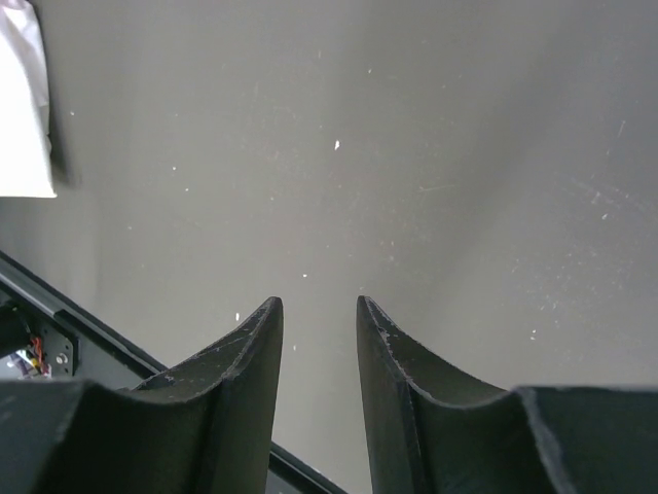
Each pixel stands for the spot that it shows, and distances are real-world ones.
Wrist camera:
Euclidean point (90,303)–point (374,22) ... 42.9 centimetres
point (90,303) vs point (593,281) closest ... point (593,281)
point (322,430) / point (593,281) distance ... 25.9 centimetres
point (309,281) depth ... 32.4 centimetres
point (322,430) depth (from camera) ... 37.2 centimetres
